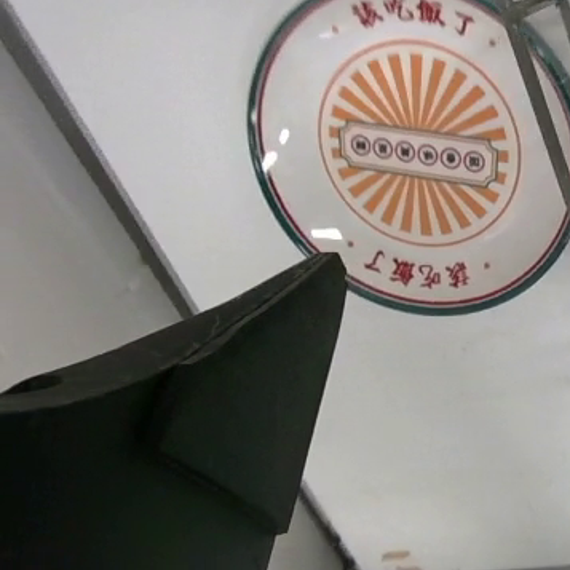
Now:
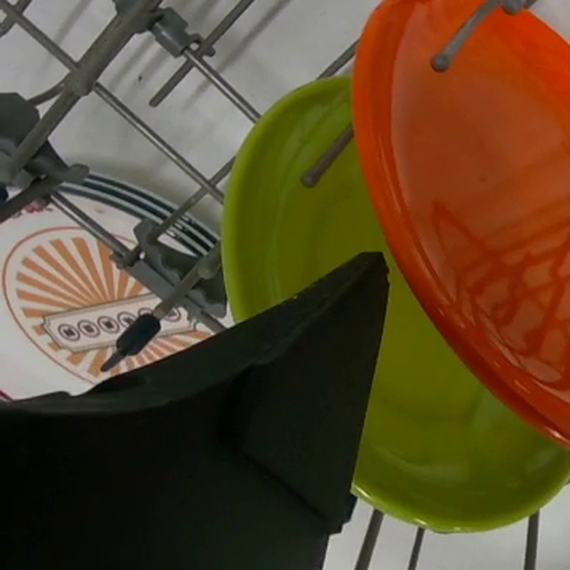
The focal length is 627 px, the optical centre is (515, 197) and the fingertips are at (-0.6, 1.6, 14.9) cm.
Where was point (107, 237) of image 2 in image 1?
[475, 69]
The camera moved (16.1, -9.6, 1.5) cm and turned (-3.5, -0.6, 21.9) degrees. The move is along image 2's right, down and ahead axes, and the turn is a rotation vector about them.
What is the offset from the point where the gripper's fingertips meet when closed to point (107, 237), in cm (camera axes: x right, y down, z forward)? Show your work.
Same point in image 1: (475, 69)
Lens distortion: small
Without the rotation = (475, 69) rotated by (3.5, 0.6, -21.9) degrees = (428, 53)
Disparity in x = 428 - 107 = 321 px
Pixels from centre = 428 - 515 = -87 px
Depth = (focal length * move right - pixels from centre * move ahead) / disparity = (627 * 16.1 - (-87) * 1.5) / 321 = (10094.7 - (-130.5)) / 321 = 10225.2 / 321 = 31.9 cm
Right of the camera ≈ -21.1 cm
Down from the camera ≈ 2.0 cm
Offset = (right, down, depth) - fingertips = (-21.1, 2.0, 31.9) - (-0.6, 1.6, 14.9) = (-20.5, 0.4, 17.0) cm
Between the fingers? no
